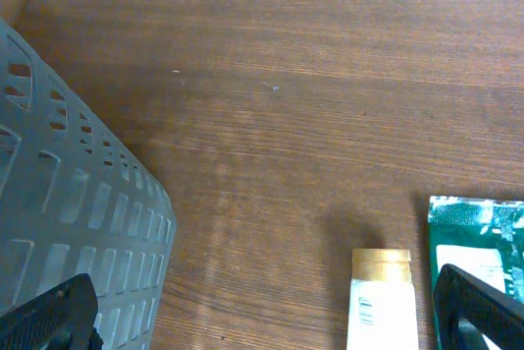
Query: What is the projected distance from the fingertips to the green packet along the approach direction? (Unit: m)
Result: 0.156m
Query: How much does the wrist need to advance for the fingertips to be even with the grey slotted basket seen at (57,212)? (Unit: m)
Result: 0.054m
Query: Which way should I jog the tool to line it up with the green packet, left or right?
Result: Right
